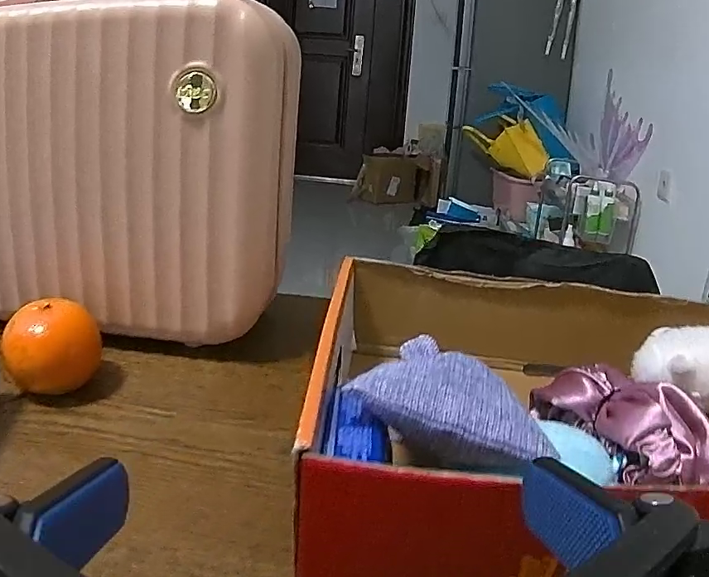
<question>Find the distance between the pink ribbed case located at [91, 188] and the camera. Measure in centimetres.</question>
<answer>36.3</answer>
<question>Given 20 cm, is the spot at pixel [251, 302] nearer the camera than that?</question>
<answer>No</answer>
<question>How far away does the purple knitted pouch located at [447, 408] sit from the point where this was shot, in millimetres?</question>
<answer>245</answer>
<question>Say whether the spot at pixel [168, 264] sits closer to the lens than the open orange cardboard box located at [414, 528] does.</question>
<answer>No</answer>
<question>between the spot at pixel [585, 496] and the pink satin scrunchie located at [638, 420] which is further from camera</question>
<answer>pink satin scrunchie located at [638, 420]</answer>
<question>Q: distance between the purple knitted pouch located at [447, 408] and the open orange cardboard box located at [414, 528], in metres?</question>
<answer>0.054</answer>
